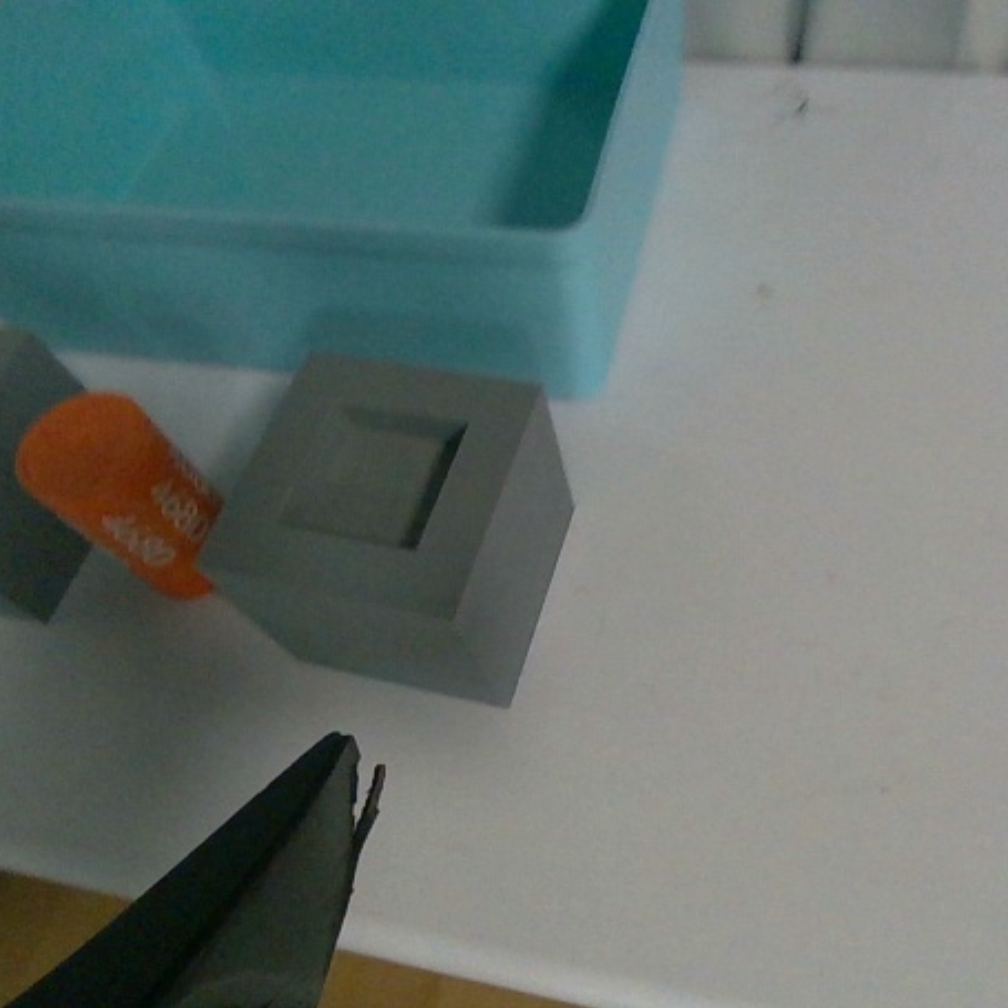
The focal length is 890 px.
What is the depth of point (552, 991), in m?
0.287
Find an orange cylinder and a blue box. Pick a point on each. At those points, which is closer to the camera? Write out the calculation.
Orange cylinder: pixel (98, 464), depth ≈ 30.2 cm
Blue box: pixel (240, 145), depth ≈ 51.4 cm
Compare the depths: 30.2 < 51.4
Closer: orange cylinder
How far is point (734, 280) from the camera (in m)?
0.432
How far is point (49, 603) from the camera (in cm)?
37.0
